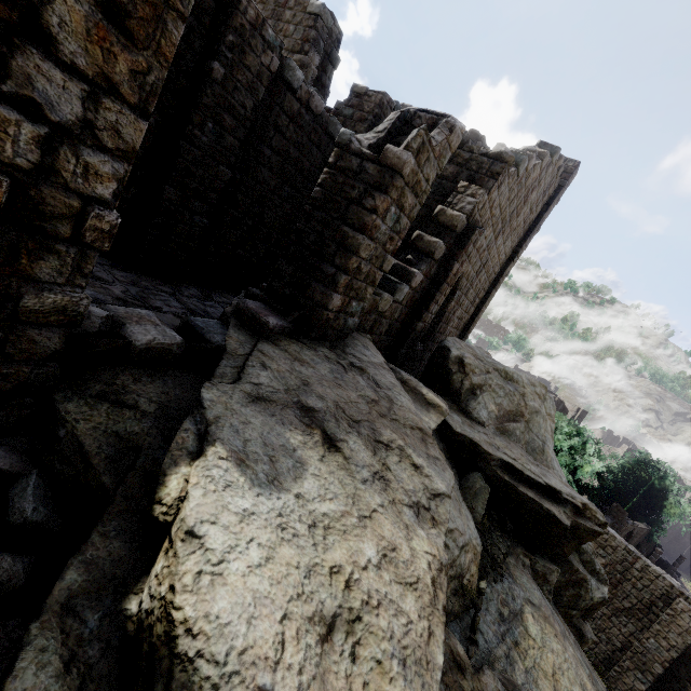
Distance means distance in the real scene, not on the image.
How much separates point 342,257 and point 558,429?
3284 cm

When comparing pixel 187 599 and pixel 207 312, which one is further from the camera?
pixel 207 312

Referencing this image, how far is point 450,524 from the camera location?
18.2 ft

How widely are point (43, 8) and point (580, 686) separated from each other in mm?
9505

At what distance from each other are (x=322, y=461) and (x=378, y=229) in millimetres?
3779

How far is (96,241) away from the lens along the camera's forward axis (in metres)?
2.52

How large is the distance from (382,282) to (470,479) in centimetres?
505

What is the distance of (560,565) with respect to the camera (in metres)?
9.79

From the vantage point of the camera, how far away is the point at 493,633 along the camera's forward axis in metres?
5.54

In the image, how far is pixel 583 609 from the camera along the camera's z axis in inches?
409

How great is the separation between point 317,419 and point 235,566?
76.9 inches

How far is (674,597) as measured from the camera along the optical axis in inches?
718

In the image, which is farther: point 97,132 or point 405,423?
point 405,423

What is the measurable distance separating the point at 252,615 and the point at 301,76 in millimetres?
11012

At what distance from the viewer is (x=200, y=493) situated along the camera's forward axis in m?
2.20

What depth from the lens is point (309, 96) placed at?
9.49m

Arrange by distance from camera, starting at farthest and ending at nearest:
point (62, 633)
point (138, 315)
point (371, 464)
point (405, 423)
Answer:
point (405, 423)
point (138, 315)
point (371, 464)
point (62, 633)

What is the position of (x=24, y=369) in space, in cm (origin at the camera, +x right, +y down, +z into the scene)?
(-245, 19, 264)

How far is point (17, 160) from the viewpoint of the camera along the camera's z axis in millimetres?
2004

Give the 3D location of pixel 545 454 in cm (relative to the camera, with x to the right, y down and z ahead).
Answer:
(711, 385, 1226)

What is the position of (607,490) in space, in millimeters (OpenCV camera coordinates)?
(33391, 18520, 44062)

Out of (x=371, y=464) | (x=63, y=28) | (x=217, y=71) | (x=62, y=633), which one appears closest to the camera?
(x=62, y=633)

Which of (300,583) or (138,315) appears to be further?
(138,315)
